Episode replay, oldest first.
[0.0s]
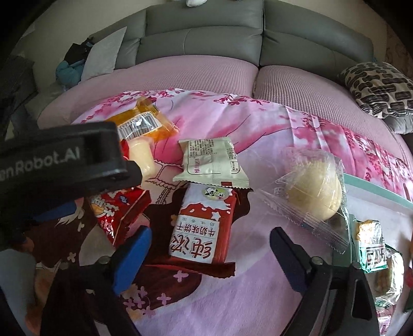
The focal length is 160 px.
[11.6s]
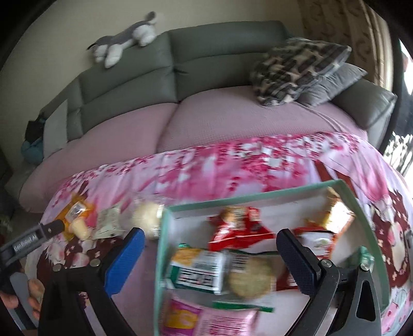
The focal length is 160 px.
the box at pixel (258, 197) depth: 219 millimetres
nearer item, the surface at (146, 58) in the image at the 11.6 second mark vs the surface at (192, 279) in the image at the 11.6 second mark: the surface at (192, 279) in the image at the 11.6 second mark
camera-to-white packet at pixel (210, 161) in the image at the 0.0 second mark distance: 143 millimetres
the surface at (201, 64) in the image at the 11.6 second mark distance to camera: 730 millimetres
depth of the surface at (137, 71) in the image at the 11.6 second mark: 747 millimetres
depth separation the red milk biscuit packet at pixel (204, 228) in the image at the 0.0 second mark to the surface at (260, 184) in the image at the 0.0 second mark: 47 millimetres
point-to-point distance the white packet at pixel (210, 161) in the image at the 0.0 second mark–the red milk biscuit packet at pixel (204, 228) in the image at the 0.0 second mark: 62 millimetres
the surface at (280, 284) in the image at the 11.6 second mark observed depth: 139 millimetres
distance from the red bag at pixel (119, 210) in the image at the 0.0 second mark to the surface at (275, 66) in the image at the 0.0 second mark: 858 millimetres
